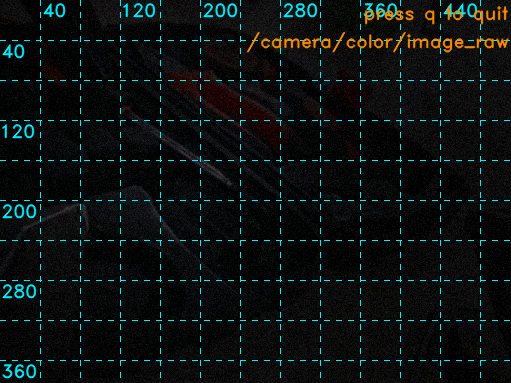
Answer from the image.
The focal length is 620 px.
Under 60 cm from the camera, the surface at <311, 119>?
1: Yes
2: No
1

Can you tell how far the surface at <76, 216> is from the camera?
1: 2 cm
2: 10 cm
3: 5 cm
2

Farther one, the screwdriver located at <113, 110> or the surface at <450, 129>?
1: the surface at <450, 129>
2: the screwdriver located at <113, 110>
1

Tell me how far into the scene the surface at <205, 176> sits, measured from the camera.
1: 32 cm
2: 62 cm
1

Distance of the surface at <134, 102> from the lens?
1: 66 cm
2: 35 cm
2

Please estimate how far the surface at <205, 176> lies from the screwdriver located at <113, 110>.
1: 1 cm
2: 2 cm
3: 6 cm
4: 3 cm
3

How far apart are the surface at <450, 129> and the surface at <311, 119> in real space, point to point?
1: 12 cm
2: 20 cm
2

